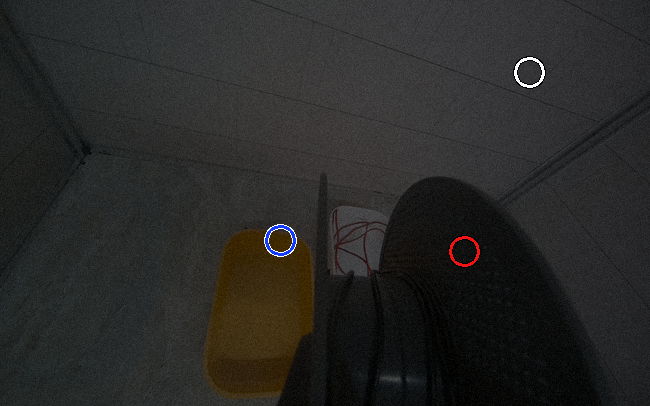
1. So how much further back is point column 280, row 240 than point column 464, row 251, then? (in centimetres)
36.0
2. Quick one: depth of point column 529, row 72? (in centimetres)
45.8
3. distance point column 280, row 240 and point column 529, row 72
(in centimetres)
59.3
